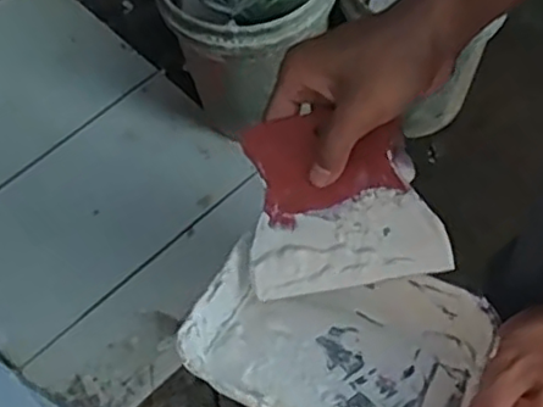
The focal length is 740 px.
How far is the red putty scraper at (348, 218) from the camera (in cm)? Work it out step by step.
Edge pixels: (250, 249), (452, 249)
Actual size: about 12.1 cm
Apparent size = 452 - 250 = 202 px
Depth = focal length * actual size / apparent size = 740 * 12.1 / 202 = 44.3 cm
